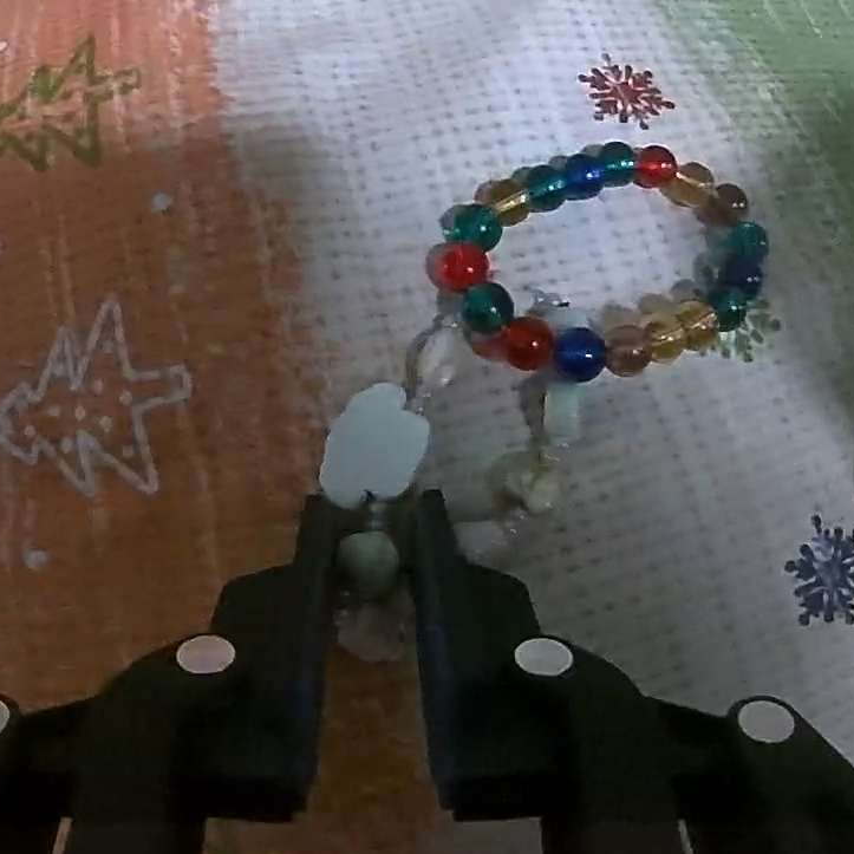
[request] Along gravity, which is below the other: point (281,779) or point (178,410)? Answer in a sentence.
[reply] It's point (178,410).
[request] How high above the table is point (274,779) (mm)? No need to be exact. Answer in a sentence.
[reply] It's 48 millimeters up.
